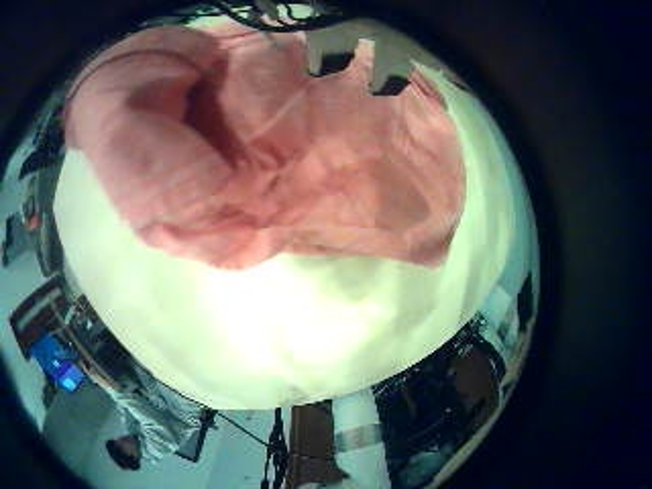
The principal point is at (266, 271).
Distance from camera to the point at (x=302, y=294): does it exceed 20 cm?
no
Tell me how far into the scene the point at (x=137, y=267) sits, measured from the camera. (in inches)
6 in or so.
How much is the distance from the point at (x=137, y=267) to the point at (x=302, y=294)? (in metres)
I'd say 0.20 m.
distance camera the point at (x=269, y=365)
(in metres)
I'd estimate 0.20 m.
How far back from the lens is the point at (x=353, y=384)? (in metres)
0.21 m or so.
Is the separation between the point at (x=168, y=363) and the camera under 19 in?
yes
